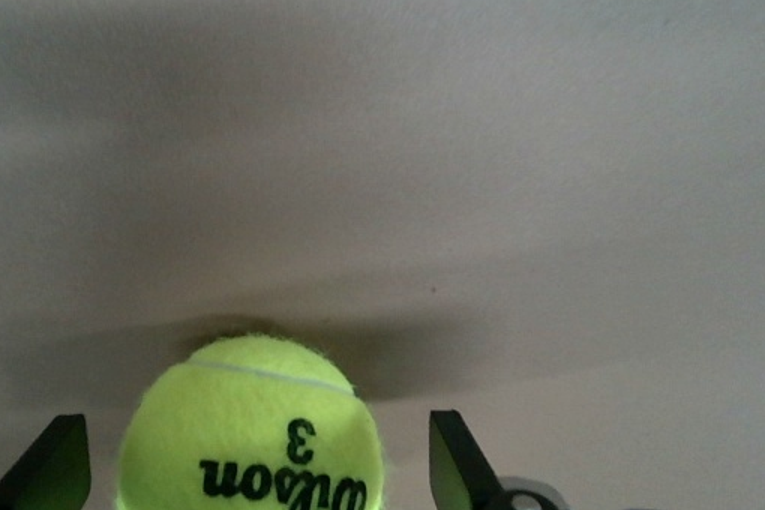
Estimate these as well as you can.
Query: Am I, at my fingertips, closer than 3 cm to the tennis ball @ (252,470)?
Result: Nope.
